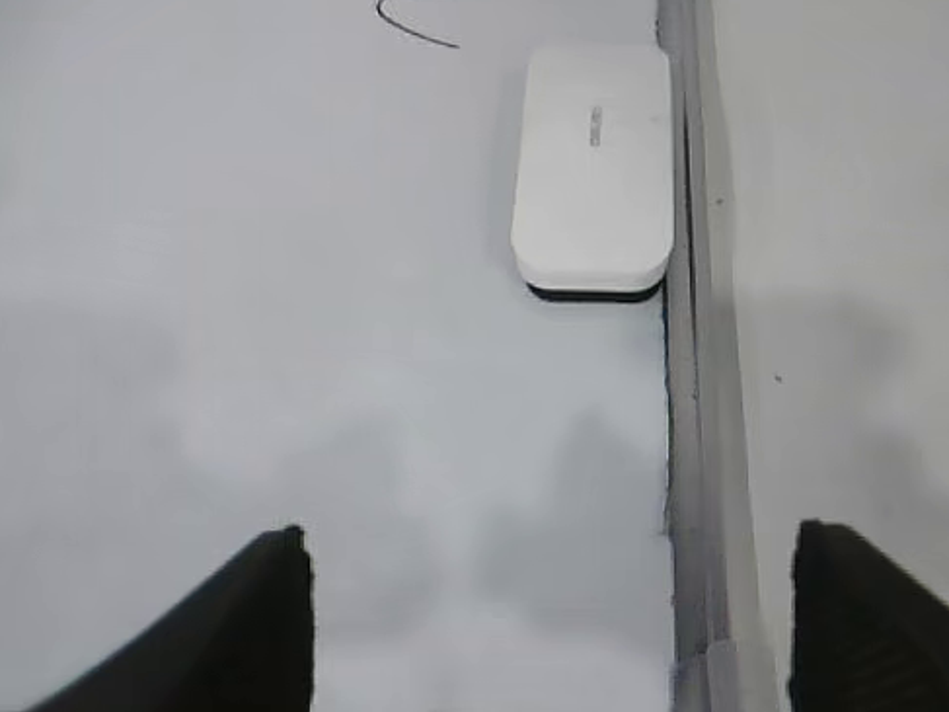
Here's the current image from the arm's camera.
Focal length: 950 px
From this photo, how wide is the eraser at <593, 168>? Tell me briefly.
Width-wise, the eraser at <593, 168> comes in at 6.2 cm.
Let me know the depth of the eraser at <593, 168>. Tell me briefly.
From where the picture was taken, the eraser at <593, 168> is about 38.0 cm away.
